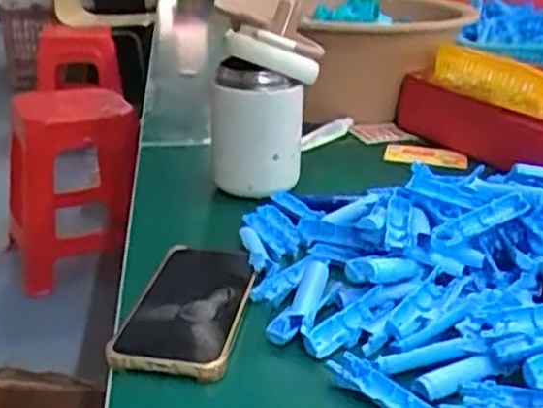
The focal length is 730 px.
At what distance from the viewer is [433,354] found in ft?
1.468

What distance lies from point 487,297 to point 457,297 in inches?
0.78

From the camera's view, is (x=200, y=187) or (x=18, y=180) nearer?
(x=200, y=187)

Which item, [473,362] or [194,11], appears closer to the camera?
[473,362]

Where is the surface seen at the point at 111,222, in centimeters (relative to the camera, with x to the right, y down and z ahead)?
(-50.0, 5.9, 228.8)

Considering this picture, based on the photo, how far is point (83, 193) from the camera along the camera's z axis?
259.6 cm

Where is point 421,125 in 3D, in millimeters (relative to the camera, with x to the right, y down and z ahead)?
(218, -114, 1072)

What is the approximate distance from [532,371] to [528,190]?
0.759 feet

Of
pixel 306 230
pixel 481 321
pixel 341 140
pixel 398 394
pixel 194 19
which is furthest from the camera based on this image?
pixel 194 19

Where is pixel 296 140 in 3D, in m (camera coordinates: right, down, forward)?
(0.023, -0.060, 0.695)

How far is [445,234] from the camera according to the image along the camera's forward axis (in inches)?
22.10

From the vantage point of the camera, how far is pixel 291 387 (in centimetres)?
45.5

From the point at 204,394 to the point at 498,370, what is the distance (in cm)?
17.9

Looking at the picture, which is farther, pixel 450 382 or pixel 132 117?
pixel 132 117

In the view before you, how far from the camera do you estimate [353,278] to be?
522 mm

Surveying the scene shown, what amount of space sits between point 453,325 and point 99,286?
5.311 feet

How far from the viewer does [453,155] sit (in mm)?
863

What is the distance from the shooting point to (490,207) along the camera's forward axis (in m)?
0.577

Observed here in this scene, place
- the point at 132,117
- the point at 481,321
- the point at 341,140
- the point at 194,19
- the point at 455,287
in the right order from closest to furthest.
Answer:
1. the point at 481,321
2. the point at 455,287
3. the point at 341,140
4. the point at 132,117
5. the point at 194,19

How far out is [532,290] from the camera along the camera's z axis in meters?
0.536

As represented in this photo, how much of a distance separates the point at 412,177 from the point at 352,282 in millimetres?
151

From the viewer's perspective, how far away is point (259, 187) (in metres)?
0.694

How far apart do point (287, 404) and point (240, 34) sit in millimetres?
371
